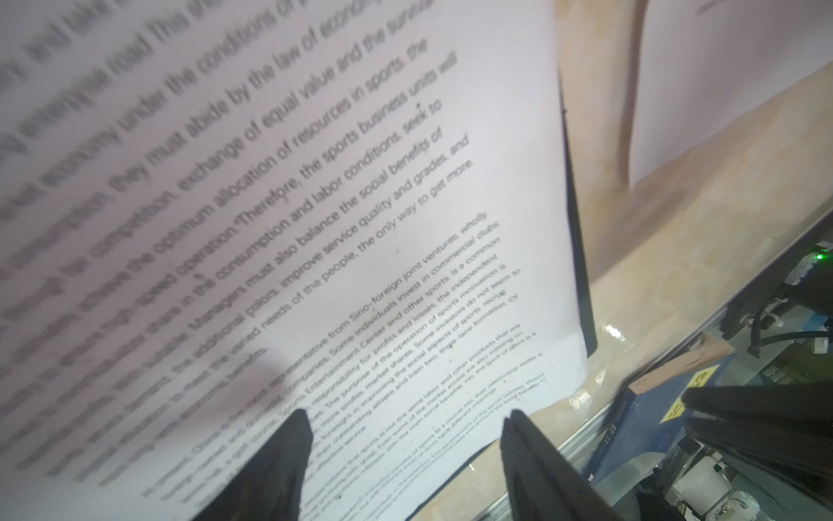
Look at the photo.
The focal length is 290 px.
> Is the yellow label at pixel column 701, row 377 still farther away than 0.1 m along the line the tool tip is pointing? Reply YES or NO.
YES
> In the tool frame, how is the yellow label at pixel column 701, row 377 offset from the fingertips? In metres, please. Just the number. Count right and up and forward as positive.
(0.307, -0.147, 0.153)
